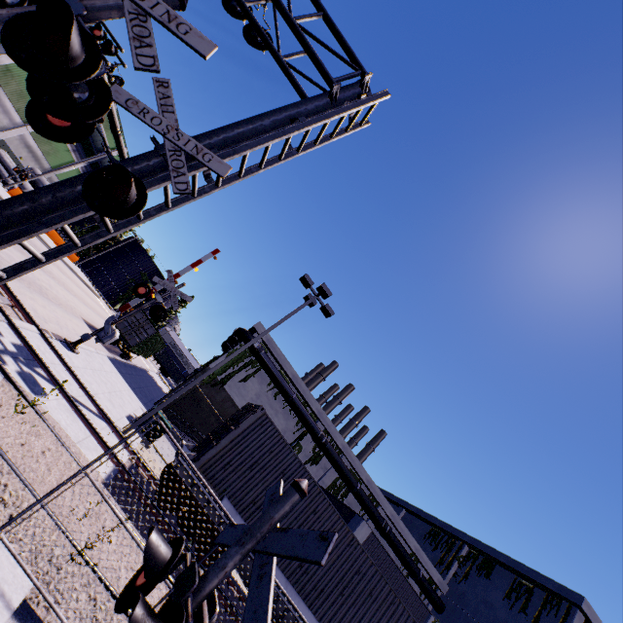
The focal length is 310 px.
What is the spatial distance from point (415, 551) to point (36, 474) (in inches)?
1347

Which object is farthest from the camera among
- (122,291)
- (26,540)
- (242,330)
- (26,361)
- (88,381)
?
(122,291)

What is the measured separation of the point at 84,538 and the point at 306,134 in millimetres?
7951

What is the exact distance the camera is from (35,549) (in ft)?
13.4

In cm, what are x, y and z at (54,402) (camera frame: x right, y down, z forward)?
(-641, 227, 776)

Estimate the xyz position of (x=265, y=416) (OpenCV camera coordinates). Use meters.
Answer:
(-1.54, 3.49, 10.38)

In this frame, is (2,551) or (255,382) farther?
(255,382)

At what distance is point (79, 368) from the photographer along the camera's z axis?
39.0 feet

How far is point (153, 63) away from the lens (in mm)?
3377

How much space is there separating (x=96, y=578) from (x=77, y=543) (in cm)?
60

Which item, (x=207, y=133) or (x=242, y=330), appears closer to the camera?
(x=207, y=133)

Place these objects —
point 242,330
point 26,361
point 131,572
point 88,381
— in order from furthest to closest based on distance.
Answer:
point 242,330, point 88,381, point 26,361, point 131,572

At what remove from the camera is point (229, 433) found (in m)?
9.78

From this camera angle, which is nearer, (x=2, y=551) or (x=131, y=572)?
(x=2, y=551)

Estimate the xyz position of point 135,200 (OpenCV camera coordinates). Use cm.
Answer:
(-224, -142, 398)

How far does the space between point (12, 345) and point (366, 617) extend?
13202 mm

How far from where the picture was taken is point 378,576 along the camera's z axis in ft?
34.7

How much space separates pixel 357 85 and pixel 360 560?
45.0 ft

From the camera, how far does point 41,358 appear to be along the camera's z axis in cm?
853

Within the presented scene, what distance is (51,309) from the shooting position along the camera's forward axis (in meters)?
15.6

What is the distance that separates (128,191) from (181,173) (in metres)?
0.77

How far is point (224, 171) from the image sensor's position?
457cm

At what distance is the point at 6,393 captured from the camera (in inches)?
236
